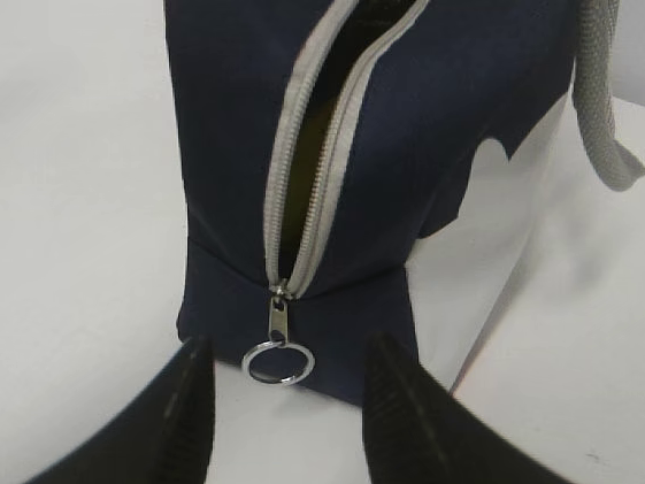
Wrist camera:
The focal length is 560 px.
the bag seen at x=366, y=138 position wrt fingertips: 0.025 metres right; 0.035 metres up; 0.068 metres forward
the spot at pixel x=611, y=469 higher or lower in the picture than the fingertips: lower
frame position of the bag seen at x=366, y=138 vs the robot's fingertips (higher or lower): higher
